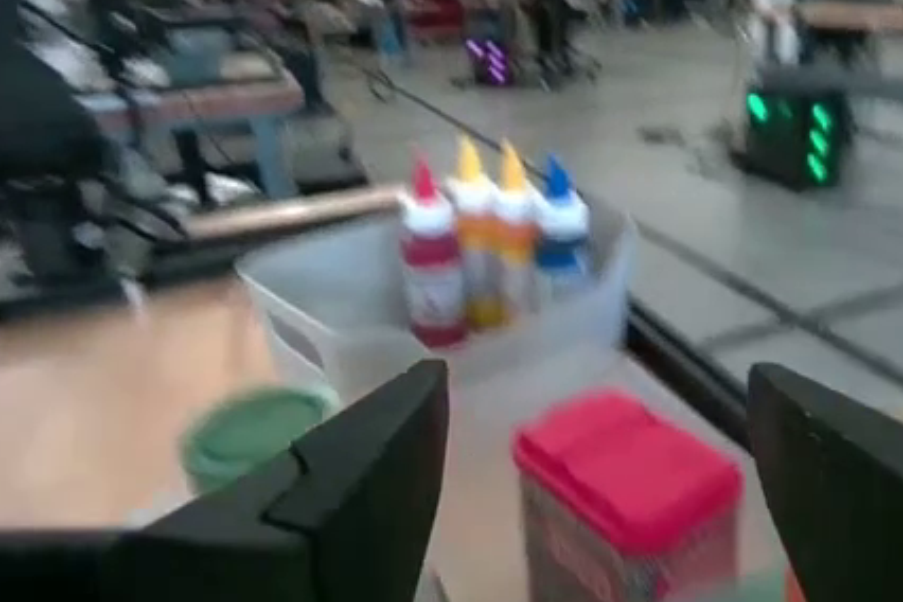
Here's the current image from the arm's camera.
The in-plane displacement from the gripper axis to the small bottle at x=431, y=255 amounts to 7.5 cm to the left and 7.7 cm down.
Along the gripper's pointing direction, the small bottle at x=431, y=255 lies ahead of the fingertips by 28.9 cm.
